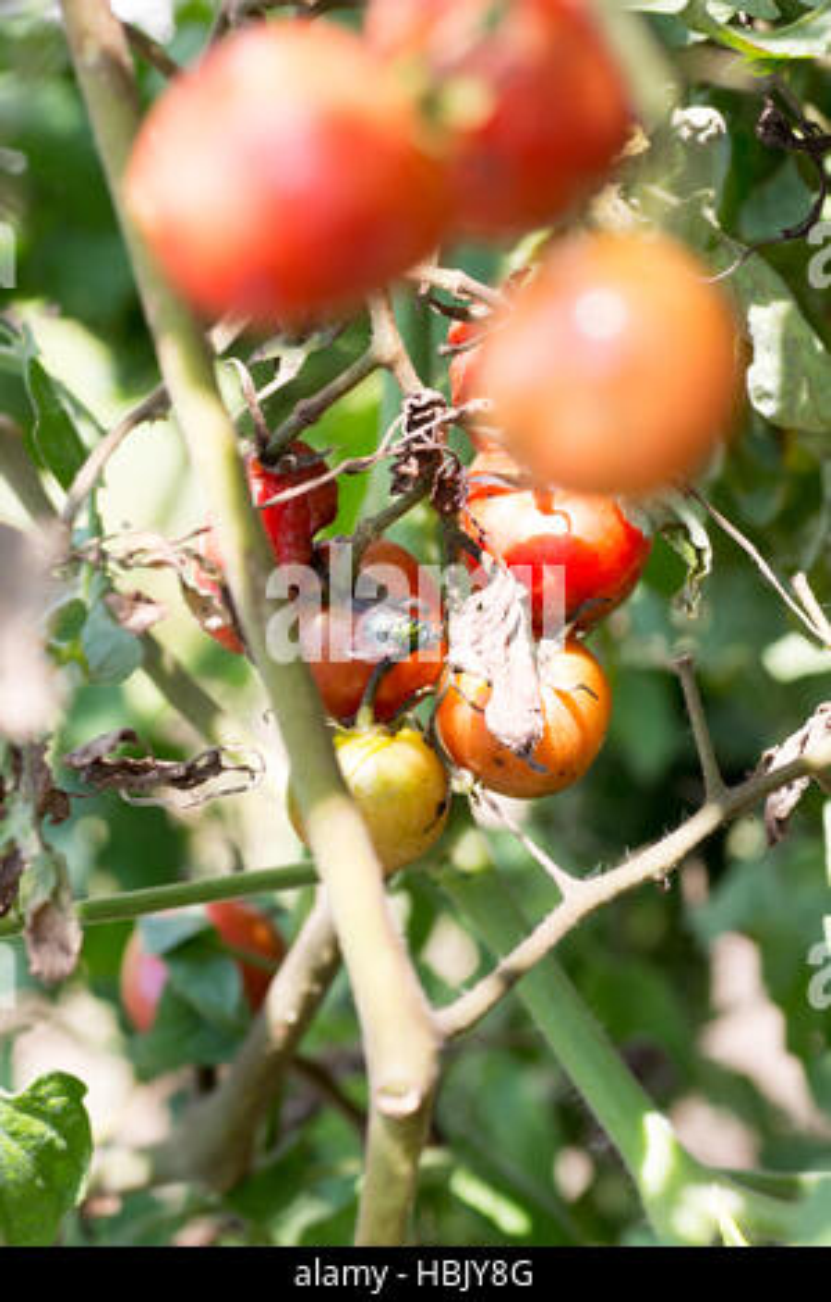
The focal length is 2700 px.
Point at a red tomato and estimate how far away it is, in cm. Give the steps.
Location: (286, 175)
Endpoints: (128, 206), (430, 148)
Apparent size = √((430 - 128)² + (206 - 148)²) = 308 px
Physical size ≈ 5.0 cm
Distance = focal length · physical size / apparent size = 2700 · 5.0 / 308 = 43.8 cm
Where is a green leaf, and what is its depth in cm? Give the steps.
Location: (109, 646)
Endpoints: (92, 608), (123, 680)
Apparent size = √((123 - 92)² + (680 - 608)²) = 78 px
Physical size ≈ 1.9 cm
Distance = focal length · physical size / apparent size = 2700 · 1.9 / 78 = 65.8 cm
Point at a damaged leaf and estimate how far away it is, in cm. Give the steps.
Location: (499, 657)
Endpoints: (491, 569), (524, 754)
Apparent size = √((524 - 491)² + (754 - 569)²) = 188 px
Physical size ≈ 4.6 cm
Distance = focal length · physical size / apparent size = 2700 · 4.6 / 188 = 66.1 cm
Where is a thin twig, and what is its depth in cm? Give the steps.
Location: (699, 729)
Endpoints: (682, 657), (718, 799)
Apparent size = √((718 - 682)² + (799 - 657)²) = 146 px
Physical size ≈ 3.7 cm
Distance = focal length · physical size / apparent size = 2700 · 3.7 / 146 = 68.4 cm
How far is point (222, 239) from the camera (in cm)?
43.5
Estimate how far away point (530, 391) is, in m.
0.451
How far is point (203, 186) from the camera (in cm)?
43.6
